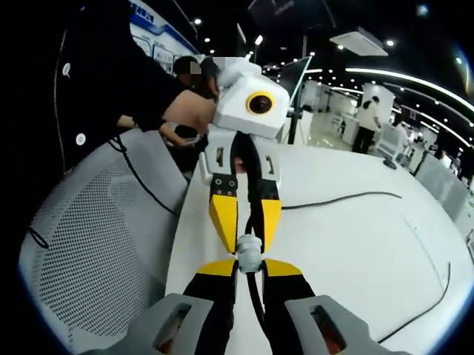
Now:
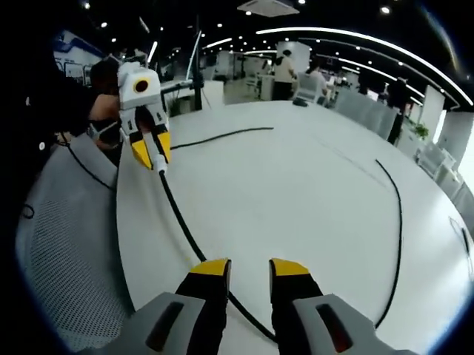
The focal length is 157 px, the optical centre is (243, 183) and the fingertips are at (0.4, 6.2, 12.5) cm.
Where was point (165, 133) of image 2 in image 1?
[275, 201]
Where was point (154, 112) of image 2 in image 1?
[263, 153]
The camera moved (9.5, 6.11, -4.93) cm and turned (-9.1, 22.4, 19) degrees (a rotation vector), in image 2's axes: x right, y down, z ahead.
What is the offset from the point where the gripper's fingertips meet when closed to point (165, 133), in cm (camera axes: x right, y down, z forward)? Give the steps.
In image 1: (275, 201)
Lens distortion: too large to triangulate
Estimated depth ≈ 21.9 cm
Right of the camera ≈ -12.3 cm
Down from the camera ≈ -7.9 cm
Offset = (right, down, depth) − fingertips = (-12.3, -7.9, 21.9) − (0.4, 6.2, 12.5) = (-12.7, -14.1, 9.4) cm
Would the fingertips close on that exact spot? no
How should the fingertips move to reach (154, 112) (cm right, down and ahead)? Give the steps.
In image 1: (263, 153)
Lens distortion: too large to triangulate
Estimated depth ≈ 21.9 cm
Right of the camera ≈ -15.3 cm
Down from the camera ≈ -12.2 cm
Offset = (right, down, depth) − fingertips = (-15.3, -12.2, 21.9) − (0.4, 6.2, 12.5) = (-15.7, -18.4, 9.4) cm
Would the fingertips close on that exact spot? no
